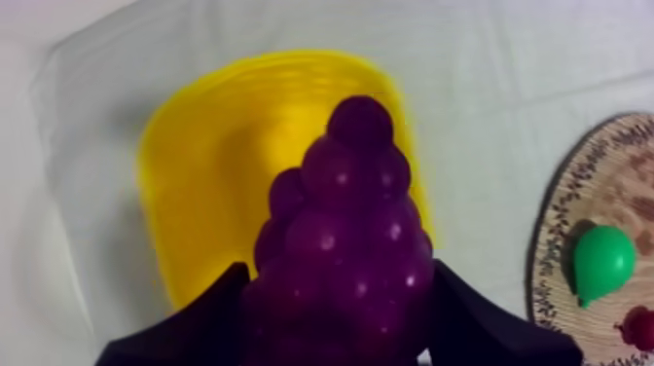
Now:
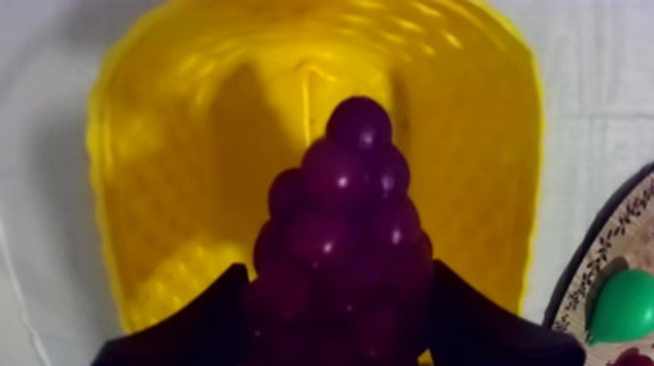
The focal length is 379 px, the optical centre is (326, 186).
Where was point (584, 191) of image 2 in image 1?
[526, 169]
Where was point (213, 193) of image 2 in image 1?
[230, 221]
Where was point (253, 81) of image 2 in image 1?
[245, 139]
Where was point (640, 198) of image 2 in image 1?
[585, 162]
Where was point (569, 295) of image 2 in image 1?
[540, 261]
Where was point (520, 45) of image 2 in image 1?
[379, 70]
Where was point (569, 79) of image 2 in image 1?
[485, 82]
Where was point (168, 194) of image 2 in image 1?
[195, 218]
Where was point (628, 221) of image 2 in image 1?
[579, 185]
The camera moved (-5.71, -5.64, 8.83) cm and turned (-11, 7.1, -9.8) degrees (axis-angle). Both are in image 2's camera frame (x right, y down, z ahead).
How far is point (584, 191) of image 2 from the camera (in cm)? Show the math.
Match in image 1: (526, 169)
Lens distortion: too large to triangulate
Depth by eye ~ 26.4 cm
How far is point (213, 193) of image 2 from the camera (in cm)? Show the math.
Match in image 1: (230, 221)
Lens distortion: small
Without the rotation = (230, 221) rotated by (11, -7.1, 9.8) degrees = (179, 126)
Shift in y = 126 - 193 = -67 px
Pixels from centre = 126 - 186 = -60 px
Depth = (focal length * move down - pixels from centre * move ahead) / shift = (379 * (-5.64) - (-60) * 8.83) / (-67) = (-2137.56 - (-529.8)) / (-67) = -1607.76 / (-67) = 24.0 cm
